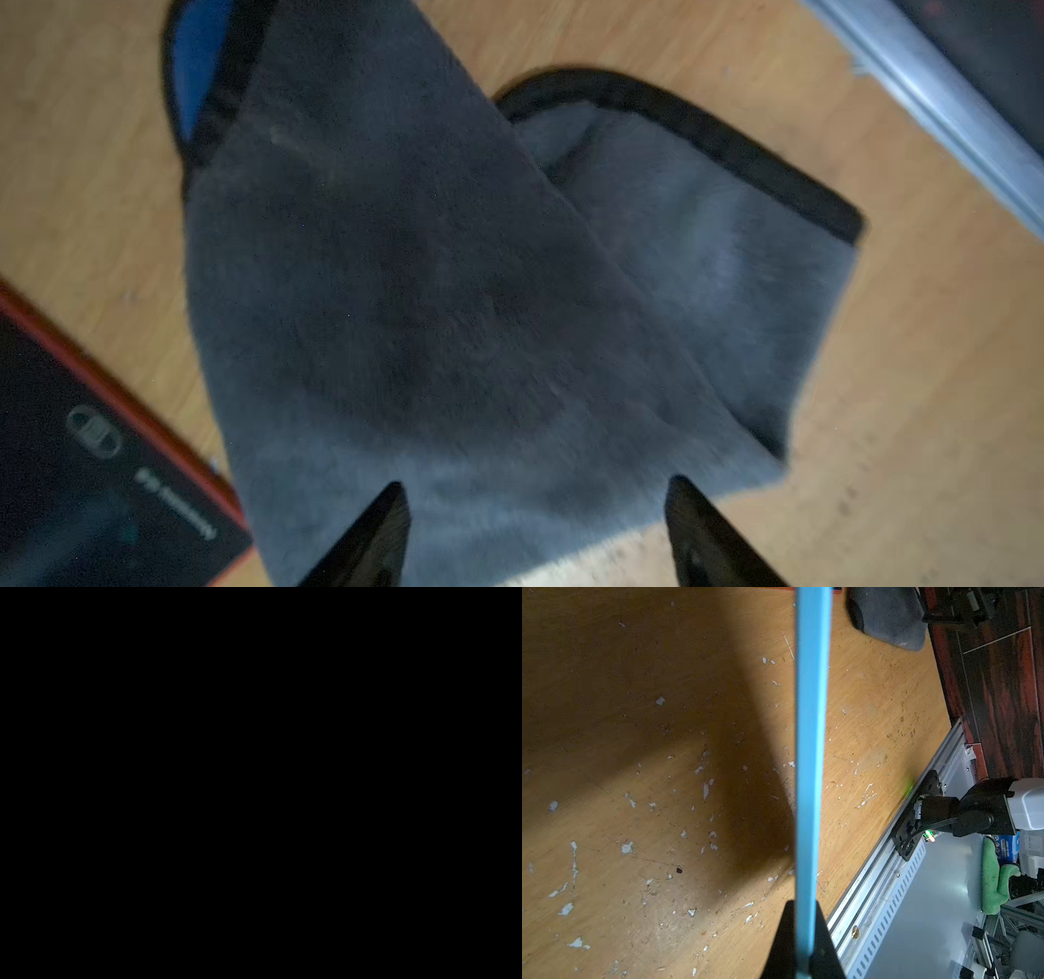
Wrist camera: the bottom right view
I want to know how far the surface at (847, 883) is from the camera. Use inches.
It's 12.9 in away.
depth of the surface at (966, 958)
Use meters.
I'd estimate 0.567 m.
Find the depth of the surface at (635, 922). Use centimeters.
It's roughly 18.8 cm from the lens.
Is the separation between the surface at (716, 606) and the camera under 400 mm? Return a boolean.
true
